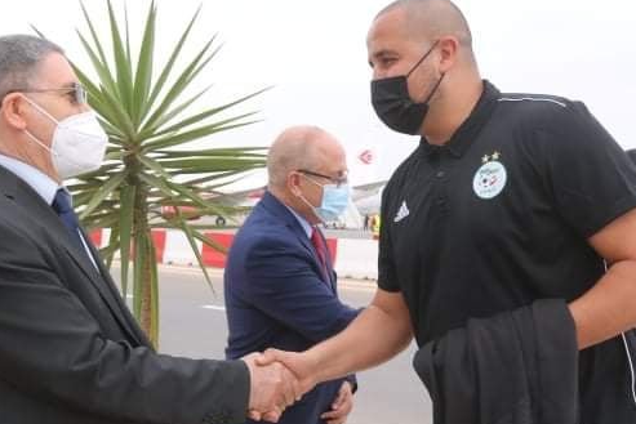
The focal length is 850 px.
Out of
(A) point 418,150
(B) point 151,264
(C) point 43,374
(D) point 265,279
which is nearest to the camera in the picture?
(C) point 43,374

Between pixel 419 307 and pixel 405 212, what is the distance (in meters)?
0.25

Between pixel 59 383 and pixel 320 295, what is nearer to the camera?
pixel 59 383

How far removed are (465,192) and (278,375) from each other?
87cm

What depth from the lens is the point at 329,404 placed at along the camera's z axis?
3.20m

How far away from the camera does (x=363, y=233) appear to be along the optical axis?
33278 millimetres

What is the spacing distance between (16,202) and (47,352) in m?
0.39

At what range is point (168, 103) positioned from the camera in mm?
4326

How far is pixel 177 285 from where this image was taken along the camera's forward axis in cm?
1678

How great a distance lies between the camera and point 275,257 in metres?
3.07

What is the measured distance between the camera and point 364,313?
8.50 feet

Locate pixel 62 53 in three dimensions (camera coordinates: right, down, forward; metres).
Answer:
(-0.70, -0.43, 2.34)

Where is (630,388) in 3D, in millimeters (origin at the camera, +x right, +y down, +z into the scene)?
(762, 432, 2076)

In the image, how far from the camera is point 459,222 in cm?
200

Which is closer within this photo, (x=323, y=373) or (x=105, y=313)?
(x=105, y=313)

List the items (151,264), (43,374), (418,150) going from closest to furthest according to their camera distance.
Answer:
(43,374)
(418,150)
(151,264)

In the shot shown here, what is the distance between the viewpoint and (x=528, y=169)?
196 centimetres

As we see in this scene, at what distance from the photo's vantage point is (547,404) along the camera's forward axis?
6.01 ft

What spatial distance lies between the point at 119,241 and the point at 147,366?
2.21m

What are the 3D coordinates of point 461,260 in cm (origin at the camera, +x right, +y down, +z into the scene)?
(34, 12, 200)

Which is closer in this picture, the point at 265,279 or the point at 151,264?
the point at 265,279

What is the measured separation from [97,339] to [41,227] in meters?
0.30

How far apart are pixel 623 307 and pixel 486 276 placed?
0.31 m
